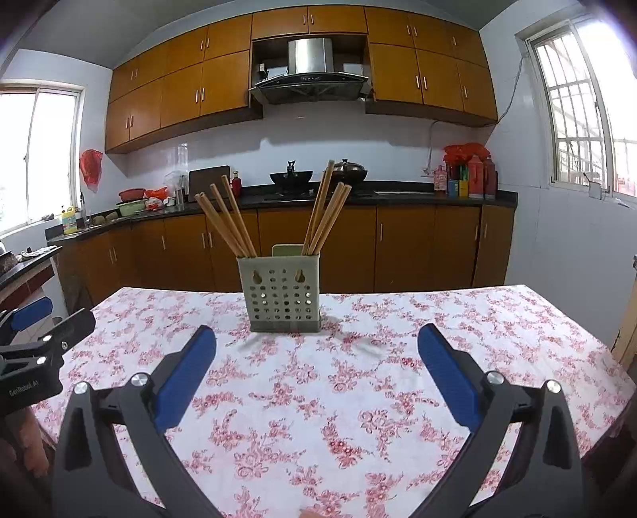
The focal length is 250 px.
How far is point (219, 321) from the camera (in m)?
0.45
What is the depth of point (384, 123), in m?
1.81
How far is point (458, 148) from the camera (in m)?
1.71
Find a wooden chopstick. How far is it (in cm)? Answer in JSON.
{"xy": [253, 254], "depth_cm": 37.6}
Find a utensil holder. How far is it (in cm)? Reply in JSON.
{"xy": [279, 285], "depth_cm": 39.1}
